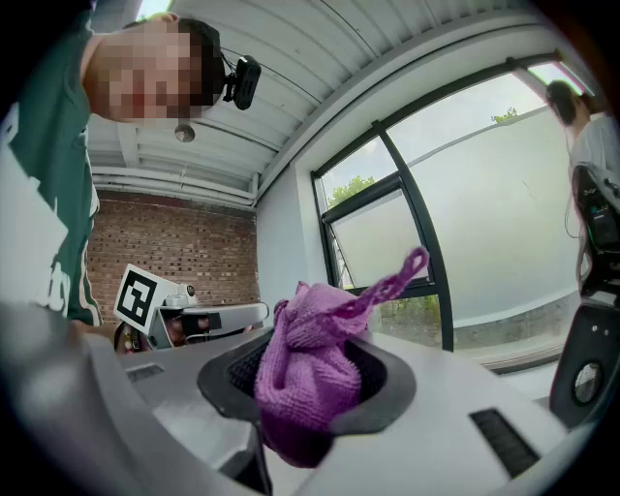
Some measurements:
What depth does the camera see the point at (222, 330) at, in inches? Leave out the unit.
5.7
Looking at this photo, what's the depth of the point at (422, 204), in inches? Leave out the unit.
31.8
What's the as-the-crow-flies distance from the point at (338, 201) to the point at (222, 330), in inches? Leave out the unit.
62.1
